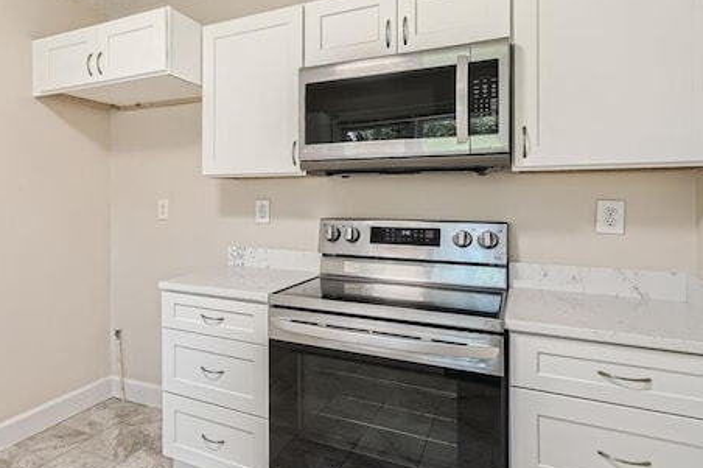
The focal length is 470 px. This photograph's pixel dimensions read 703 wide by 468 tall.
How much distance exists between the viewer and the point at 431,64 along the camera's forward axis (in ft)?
5.24

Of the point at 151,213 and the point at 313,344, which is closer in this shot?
the point at 313,344

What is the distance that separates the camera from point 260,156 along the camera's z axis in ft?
6.52

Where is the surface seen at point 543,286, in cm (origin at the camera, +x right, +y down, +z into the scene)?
(74, 20, 188)

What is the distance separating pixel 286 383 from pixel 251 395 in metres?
0.23

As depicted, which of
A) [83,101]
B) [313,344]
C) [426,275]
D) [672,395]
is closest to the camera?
[672,395]

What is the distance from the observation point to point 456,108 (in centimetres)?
158

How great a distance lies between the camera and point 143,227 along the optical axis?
106 inches

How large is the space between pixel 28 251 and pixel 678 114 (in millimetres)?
2841

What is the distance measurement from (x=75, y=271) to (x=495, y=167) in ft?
7.67

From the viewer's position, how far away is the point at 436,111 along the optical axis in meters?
1.63

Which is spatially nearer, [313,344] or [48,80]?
[313,344]

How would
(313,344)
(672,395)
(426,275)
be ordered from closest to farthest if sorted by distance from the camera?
(672,395) → (313,344) → (426,275)

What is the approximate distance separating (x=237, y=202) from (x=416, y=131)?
1.16 m

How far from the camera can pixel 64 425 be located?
247 centimetres

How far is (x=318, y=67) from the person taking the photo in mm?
1767

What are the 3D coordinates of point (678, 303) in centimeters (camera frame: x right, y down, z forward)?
(111, 23, 169)

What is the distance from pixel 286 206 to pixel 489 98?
113 cm

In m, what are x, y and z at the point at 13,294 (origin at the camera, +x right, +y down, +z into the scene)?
(-1.72, 0.31, 2.26)

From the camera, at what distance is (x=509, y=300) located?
1.67m

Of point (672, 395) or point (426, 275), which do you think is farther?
point (426, 275)

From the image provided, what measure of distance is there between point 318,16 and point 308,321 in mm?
1208

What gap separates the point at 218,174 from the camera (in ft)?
6.85
